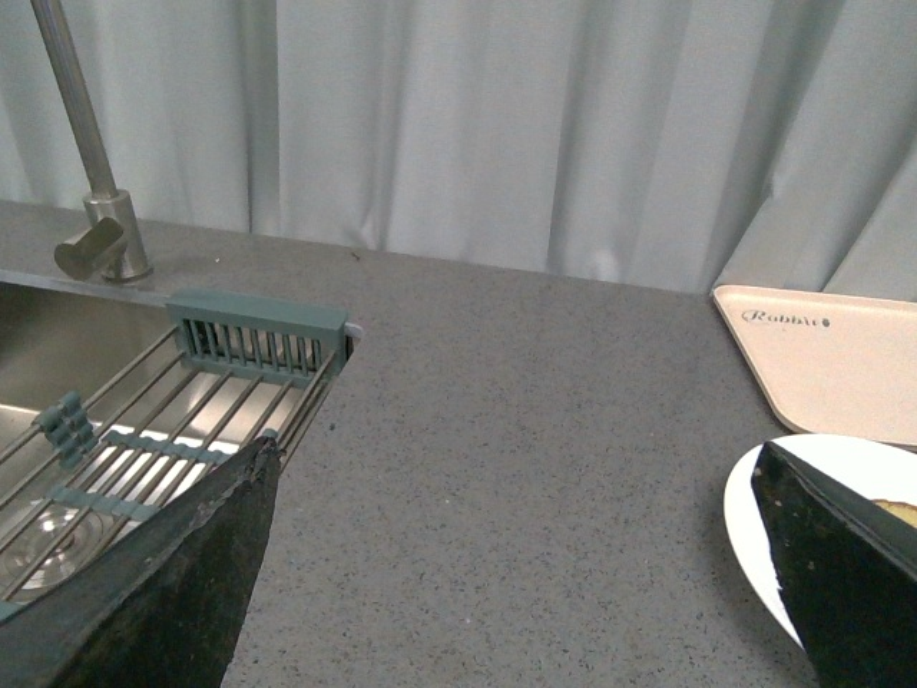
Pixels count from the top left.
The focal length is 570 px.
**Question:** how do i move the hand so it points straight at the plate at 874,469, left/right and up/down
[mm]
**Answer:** 301 millimeters to the right and 220 millimeters down

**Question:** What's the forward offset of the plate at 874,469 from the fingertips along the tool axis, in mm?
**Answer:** 243 millimeters

